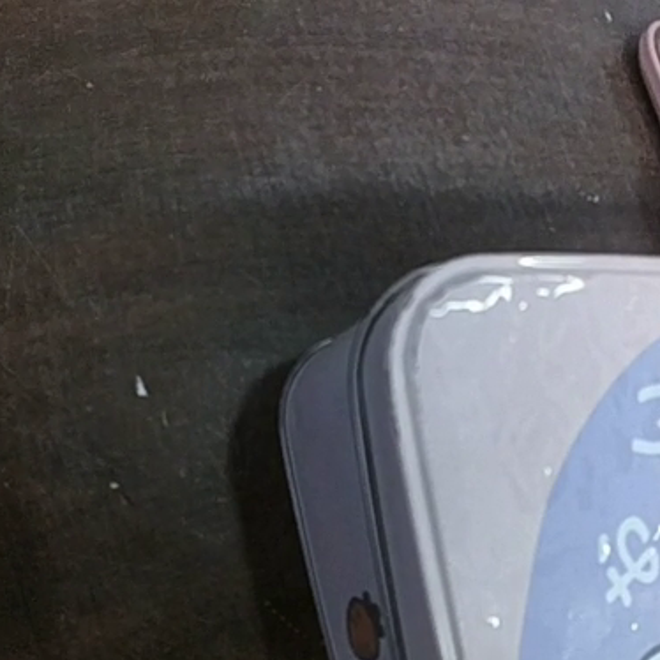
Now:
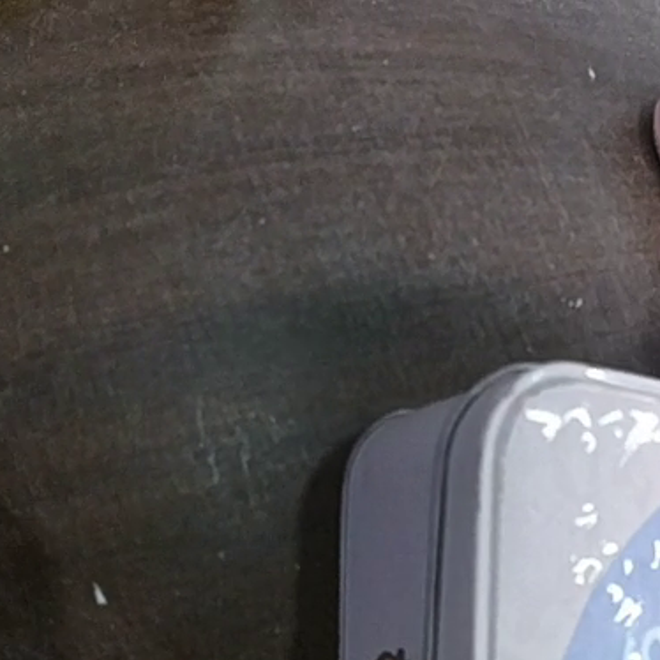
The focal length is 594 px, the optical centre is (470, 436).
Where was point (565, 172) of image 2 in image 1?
[584, 90]
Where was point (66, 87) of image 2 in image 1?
out of view
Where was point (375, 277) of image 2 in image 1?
[416, 146]
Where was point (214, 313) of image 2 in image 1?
[274, 154]
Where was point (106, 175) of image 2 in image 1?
[184, 38]
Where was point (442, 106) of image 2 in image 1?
[476, 23]
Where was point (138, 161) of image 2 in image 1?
[212, 31]
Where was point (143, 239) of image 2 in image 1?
[215, 89]
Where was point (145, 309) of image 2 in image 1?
[212, 144]
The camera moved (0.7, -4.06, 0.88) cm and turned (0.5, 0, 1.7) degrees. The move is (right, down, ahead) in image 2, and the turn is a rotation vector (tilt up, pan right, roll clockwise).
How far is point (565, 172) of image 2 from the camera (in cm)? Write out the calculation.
In image 1: (584, 90)
Lens distortion: too large to triangulate
Estimated depth ≈ 19.6 cm
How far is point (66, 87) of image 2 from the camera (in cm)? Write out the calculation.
In image 1: out of view, so can't triangulate
Estimated depth ≈ 10.7 cm
